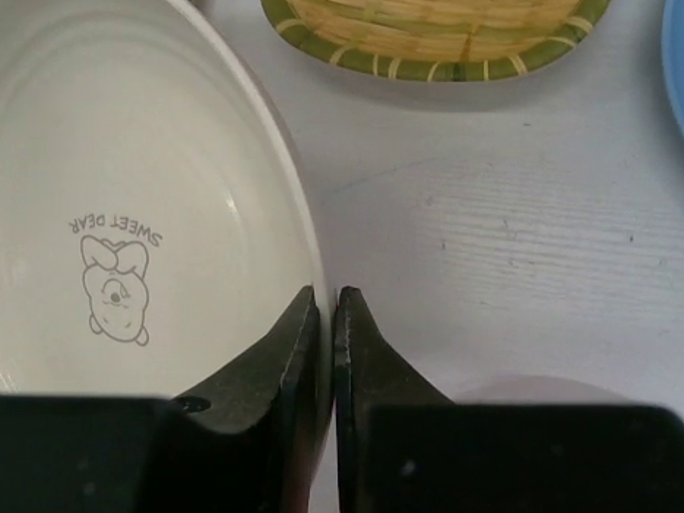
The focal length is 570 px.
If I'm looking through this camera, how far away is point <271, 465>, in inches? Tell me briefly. Point <271, 465> sits about 2.1 inches away.
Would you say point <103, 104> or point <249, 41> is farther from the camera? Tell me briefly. Point <249, 41> sits farther back.
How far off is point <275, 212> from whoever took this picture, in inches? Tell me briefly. It's about 6.2 inches away.
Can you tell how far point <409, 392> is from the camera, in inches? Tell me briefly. The depth is 3.2 inches.
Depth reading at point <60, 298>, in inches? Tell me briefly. About 8.1 inches from the camera.
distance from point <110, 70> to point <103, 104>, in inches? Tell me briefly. About 0.4 inches.
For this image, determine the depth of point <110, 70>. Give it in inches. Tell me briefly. Maybe 6.9 inches.
